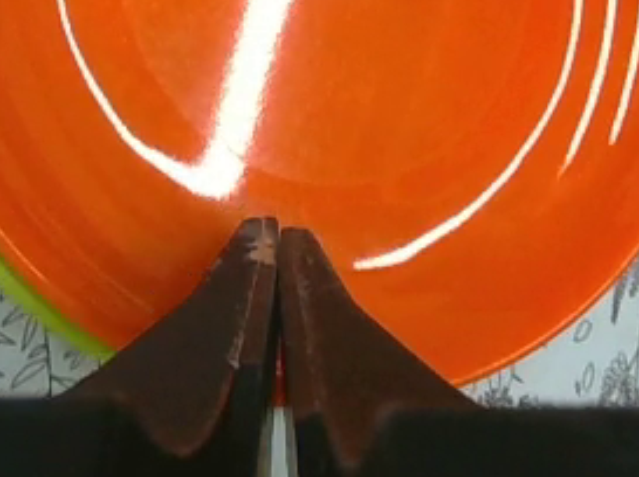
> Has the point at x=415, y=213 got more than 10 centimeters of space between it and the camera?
yes
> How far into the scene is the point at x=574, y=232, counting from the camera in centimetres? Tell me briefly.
Looks like 17.5 centimeters.
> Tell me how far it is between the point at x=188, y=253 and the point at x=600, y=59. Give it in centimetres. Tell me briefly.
It's about 9.0 centimeters.
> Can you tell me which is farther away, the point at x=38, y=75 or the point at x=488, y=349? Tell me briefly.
the point at x=488, y=349
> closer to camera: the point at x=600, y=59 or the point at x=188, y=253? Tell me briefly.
the point at x=188, y=253
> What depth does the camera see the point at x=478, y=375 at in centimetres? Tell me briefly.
Approximately 16.4 centimeters.
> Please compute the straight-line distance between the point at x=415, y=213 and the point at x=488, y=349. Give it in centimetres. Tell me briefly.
They're about 2.7 centimeters apart.
